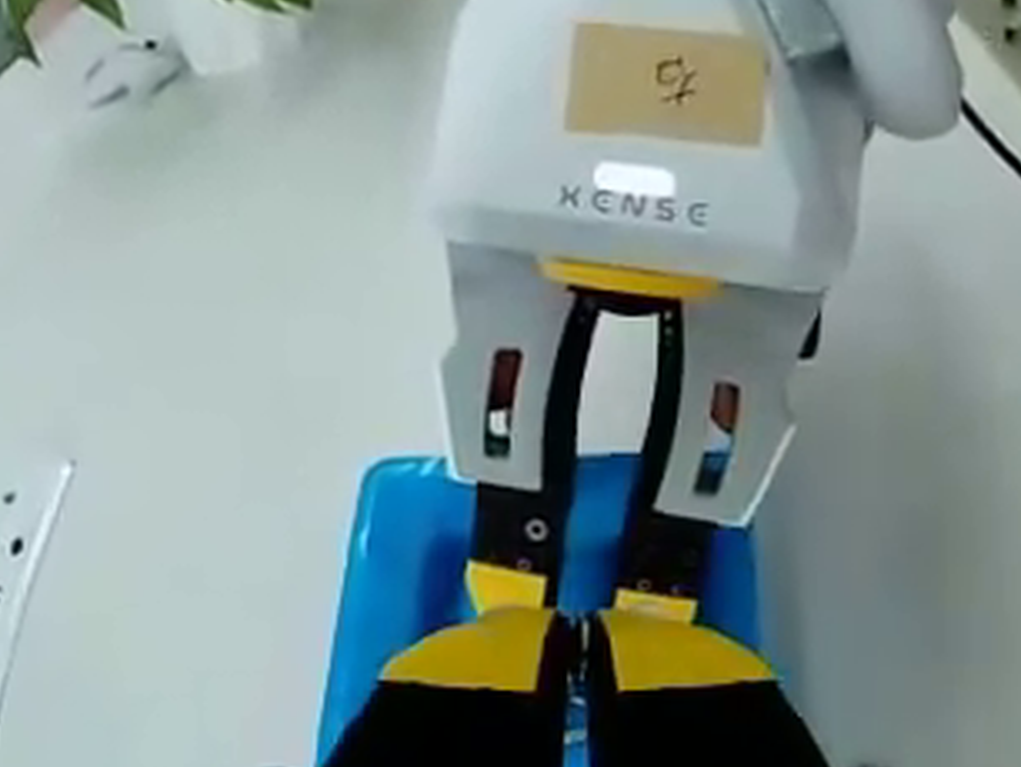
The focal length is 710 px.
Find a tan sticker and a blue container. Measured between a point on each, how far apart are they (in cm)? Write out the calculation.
Tan sticker: at (642, 81), depth ≈ 8.9 cm
Blue container: at (405, 591), depth ≈ 22.3 cm
Offset across the image ≈ 14.7 cm
Depth offset = 22.3 − 8.9 = 13.4 cm
Distance = √(offset across the image² + depth offset²) = √(14.7² + 13.4²) = 19.9 cm
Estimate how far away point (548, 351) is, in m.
0.16
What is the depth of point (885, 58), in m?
0.09
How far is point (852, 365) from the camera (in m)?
0.29
